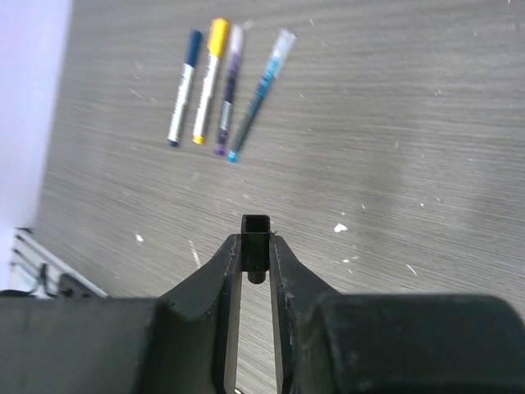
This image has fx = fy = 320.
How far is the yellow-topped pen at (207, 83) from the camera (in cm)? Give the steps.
Actual span ≈ 14.0 cm
Edges: (195, 142), (221, 19)
Span in pixels = √((221 - 195)² + (142 - 19)²) = 126 px
Distance = focal length × actual span / span in pixels = 320 × 14.0 / 126 = 35.6 cm
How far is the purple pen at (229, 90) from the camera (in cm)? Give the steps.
Actual span ≈ 14.4 cm
Edges: (220, 155), (239, 25)
Span in pixels = √((239 - 220)² + (155 - 25)²) = 131 px
Distance = focal length × actual span / span in pixels = 320 × 14.4 / 131 = 35.2 cm
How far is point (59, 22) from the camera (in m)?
0.604
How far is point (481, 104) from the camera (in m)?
0.227
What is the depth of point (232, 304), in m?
0.090
